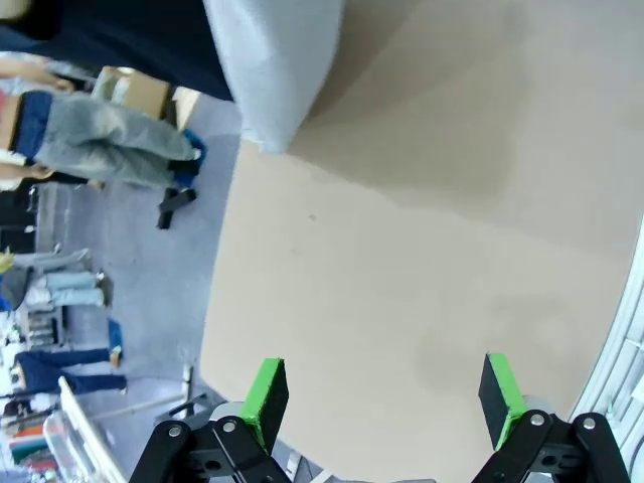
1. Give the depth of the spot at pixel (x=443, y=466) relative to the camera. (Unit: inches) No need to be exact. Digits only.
16
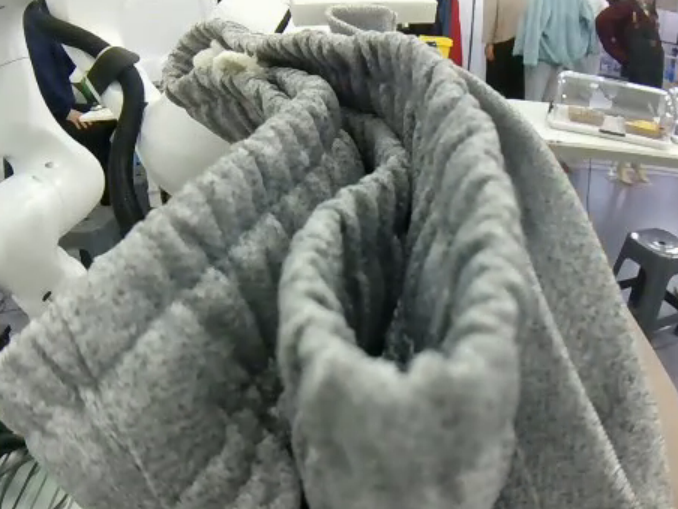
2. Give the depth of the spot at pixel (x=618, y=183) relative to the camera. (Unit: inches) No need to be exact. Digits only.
142
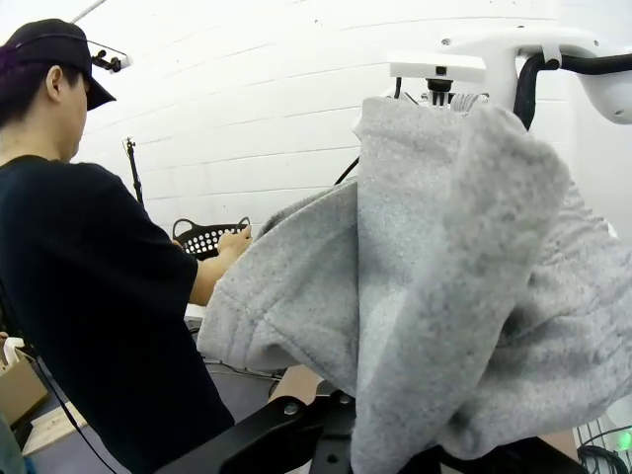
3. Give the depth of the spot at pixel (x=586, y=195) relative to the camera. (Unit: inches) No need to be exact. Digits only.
54
